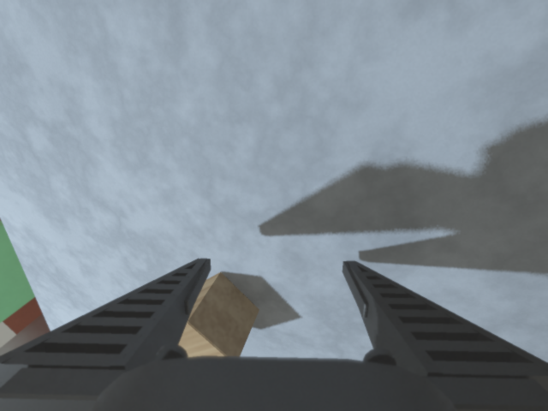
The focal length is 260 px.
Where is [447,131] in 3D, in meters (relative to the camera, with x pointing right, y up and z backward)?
(0.053, 0.023, -0.078)

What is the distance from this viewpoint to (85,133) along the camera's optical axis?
0.125 m

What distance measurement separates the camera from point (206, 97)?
0.096 meters

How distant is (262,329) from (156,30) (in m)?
0.163

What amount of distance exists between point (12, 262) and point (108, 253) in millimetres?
1913

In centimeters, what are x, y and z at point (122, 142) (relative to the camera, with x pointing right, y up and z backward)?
(-7.1, 3.0, -12.1)

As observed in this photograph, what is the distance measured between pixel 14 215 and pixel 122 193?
11.9cm

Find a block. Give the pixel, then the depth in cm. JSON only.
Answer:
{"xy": [218, 320], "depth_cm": 13.2}

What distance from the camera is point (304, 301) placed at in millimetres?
139

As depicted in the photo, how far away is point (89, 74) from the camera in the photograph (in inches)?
4.22

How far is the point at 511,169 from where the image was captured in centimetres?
7.8

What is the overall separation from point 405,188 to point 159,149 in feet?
0.338

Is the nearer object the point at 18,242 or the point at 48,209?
the point at 48,209

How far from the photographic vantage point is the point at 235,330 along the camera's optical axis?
136 millimetres

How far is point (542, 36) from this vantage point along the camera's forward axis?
0.062 metres

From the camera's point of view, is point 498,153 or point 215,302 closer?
point 498,153

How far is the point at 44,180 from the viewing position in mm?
155

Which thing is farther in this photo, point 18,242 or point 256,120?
point 18,242
